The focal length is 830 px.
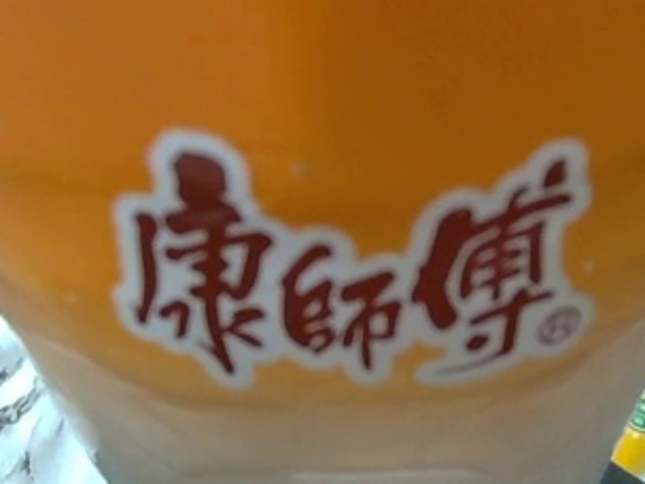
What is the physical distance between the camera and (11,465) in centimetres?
29.7

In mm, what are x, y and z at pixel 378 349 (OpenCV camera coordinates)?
(3, 7, 51)

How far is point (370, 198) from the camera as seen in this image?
0.045 m

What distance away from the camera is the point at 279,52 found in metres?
0.041

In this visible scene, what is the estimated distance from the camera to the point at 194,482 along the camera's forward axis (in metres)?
0.061

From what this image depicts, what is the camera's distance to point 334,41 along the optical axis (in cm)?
4.1

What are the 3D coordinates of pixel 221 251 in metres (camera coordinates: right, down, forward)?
(-0.005, 0.001, 0.047)

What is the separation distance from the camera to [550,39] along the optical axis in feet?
0.137

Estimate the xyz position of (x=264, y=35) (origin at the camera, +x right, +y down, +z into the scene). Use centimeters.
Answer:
(-0.3, -1.0, 4.1)

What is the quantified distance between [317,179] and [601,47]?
16 millimetres

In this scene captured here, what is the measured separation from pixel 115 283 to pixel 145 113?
1.1 cm

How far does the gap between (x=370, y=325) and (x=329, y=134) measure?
1.2cm

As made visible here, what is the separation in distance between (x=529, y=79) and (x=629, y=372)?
0.027 metres

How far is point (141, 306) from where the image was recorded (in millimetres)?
50

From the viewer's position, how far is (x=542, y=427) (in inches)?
2.26

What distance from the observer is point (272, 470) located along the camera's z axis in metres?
0.058
